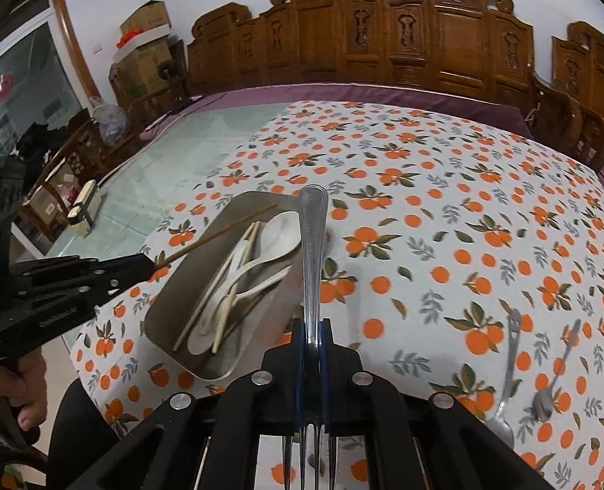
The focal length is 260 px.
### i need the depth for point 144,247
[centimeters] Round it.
38cm

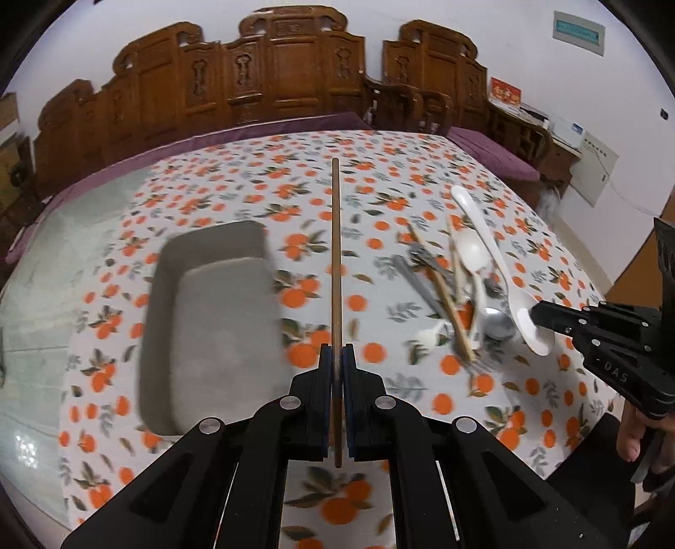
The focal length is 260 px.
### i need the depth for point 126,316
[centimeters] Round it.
24cm

